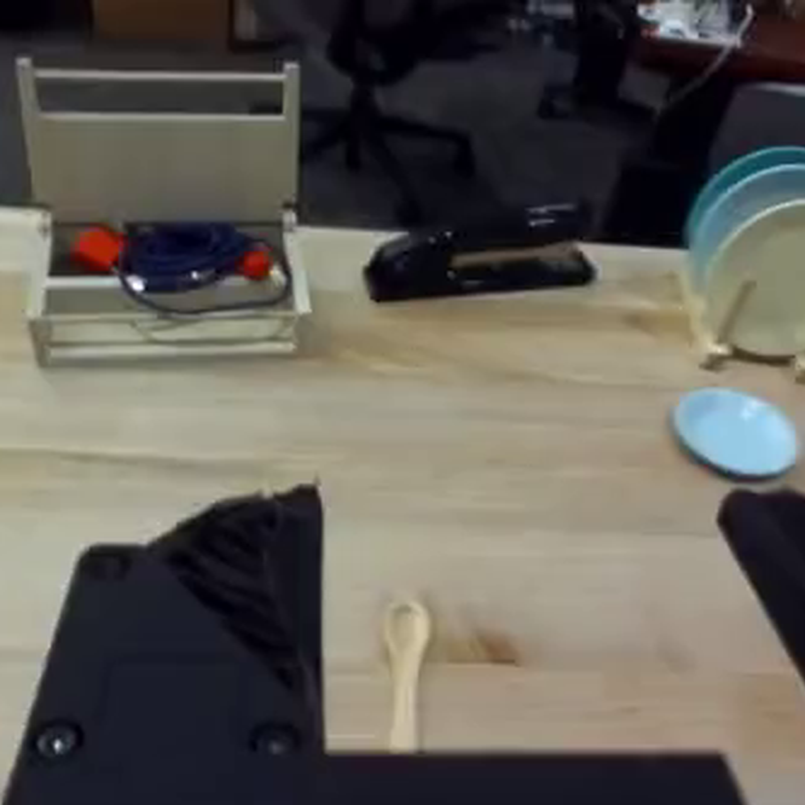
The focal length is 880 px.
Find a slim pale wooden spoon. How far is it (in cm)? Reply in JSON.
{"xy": [409, 624], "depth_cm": 47.0}
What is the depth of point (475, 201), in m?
2.408
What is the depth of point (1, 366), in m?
0.587
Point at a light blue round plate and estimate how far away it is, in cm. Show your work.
Pixel: (736, 433)
Endpoints: (673, 412), (796, 453)
Apparent span = √((796 - 673)² + (453 - 412)²) = 130 px
Actual span ≈ 8.1 cm
Distance = focal length · actual span / apparent span = 880 · 8.1 / 130 = 54.8 cm
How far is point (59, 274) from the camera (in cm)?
61.3
